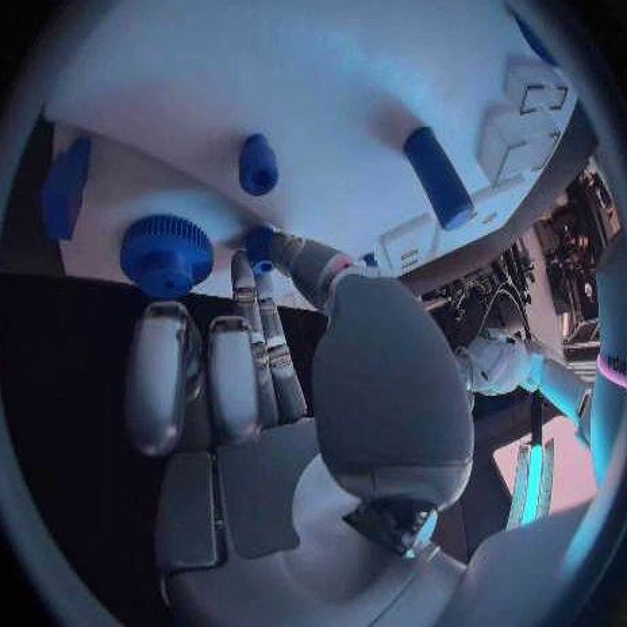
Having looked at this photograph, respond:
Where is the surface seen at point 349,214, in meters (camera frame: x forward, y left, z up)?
(0.115, -0.024, 0.054)

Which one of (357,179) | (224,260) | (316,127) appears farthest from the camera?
(224,260)

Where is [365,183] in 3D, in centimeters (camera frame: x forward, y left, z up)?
(8.9, -2.9, 5.8)

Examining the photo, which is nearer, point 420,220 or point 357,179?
point 357,179

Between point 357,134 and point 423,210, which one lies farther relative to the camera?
point 423,210

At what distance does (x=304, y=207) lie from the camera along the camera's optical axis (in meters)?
0.097

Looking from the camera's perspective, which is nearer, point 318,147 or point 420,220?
point 318,147

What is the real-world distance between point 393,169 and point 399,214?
0.059 m

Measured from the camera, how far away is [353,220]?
4.97 inches

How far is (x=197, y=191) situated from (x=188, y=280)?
0.053m

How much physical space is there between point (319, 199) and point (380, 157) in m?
0.037

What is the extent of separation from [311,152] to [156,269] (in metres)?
0.094

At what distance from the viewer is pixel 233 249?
0.114 meters

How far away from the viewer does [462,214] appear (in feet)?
0.184

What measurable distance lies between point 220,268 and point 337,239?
0.098 metres

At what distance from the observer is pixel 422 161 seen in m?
0.062

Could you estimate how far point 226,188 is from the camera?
66 millimetres

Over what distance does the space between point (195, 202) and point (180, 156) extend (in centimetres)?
2.4

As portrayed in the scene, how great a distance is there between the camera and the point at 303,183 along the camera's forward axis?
79 millimetres

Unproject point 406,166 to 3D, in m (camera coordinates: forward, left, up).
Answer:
(0.080, -0.051, 0.064)

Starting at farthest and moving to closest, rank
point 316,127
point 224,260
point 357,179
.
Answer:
point 224,260, point 357,179, point 316,127

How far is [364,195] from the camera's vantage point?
0.326 ft

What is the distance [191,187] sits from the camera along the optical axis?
59 millimetres
